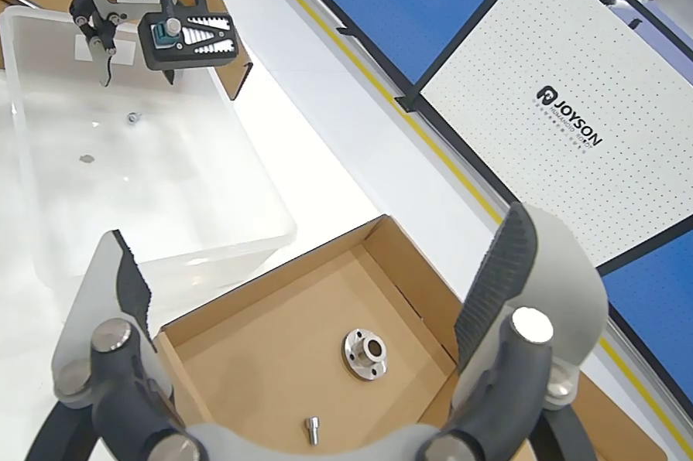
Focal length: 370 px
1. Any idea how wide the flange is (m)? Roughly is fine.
Measured across, the flange comes to 0.05 m.
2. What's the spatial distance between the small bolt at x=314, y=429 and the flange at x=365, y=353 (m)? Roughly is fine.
The 3D distance between the small bolt and the flange comes to 0.09 m.
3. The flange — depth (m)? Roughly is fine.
The camera sees the flange at a depth of 0.37 m.
